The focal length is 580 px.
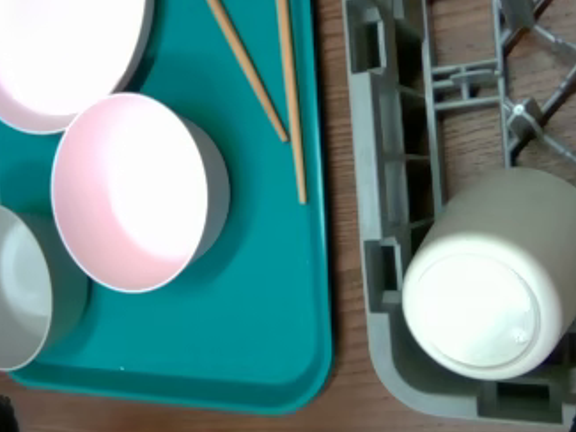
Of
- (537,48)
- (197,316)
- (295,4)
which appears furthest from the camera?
(197,316)

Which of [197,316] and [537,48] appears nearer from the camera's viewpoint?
[537,48]

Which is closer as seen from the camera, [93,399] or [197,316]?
[197,316]

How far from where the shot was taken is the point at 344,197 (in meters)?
0.337

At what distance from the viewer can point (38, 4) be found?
0.421 meters

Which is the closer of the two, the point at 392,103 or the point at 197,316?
the point at 392,103

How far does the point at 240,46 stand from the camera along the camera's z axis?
0.353 metres

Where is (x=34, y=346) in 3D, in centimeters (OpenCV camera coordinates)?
(-18.9, 9.7, 42.8)

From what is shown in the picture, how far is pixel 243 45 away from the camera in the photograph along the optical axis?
35.5 cm

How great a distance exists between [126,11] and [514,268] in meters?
0.307

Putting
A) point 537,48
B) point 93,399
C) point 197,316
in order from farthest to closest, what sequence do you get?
point 93,399
point 197,316
point 537,48

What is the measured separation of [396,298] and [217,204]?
14.4cm

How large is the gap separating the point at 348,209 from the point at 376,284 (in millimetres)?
111

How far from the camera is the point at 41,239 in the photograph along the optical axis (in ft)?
1.303

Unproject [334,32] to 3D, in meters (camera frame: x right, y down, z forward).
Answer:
(0.027, -0.106, 0.332)

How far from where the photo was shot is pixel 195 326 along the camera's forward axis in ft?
1.279

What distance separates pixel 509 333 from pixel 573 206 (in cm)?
7.6

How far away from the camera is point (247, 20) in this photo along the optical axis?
35.4 cm

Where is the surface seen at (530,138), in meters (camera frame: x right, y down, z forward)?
(0.122, -0.039, 0.288)

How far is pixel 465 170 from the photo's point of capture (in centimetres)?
30.4

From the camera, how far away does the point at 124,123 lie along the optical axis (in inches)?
14.44

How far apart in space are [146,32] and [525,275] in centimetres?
28.4

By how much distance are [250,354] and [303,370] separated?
0.126ft
